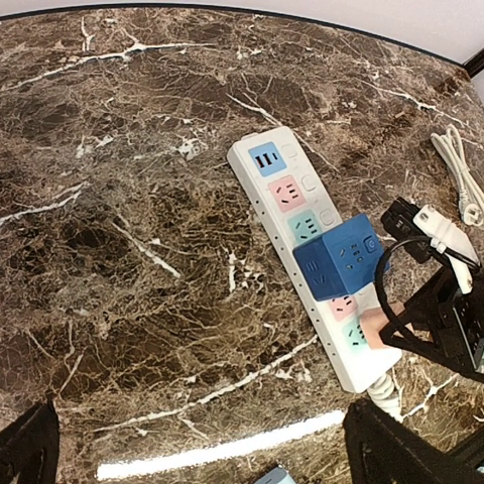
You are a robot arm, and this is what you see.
- If a pan meant to centre the blue cube at [338, 262] went the wrong way, which edge of the view would the blue cube at [338, 262] drift toward, right or left? Format: JSON
- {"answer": "right"}
- Would the white strip at [270, 439] survive a crop that discards everything to the right of the gripper? Format: JSON
- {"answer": "no"}
- Suppose a fan blew on the blue cube at [338, 262] from the side that faces the centre of the picture. Which way would it get pushed, right or left? Format: JSON
- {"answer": "right"}
